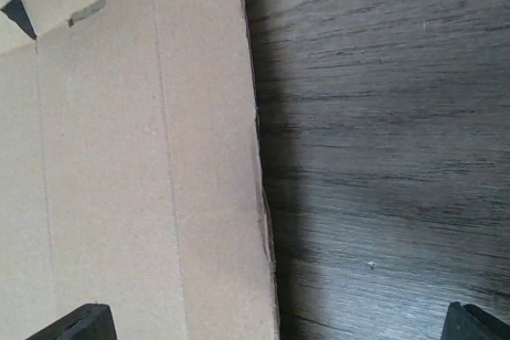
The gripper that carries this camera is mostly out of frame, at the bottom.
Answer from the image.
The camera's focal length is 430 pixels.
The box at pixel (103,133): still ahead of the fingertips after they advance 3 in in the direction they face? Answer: Yes.
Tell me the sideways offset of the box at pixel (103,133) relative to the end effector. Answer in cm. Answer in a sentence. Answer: The lateral move that lines the hand up with the box at pixel (103,133) is 7.4 cm left.
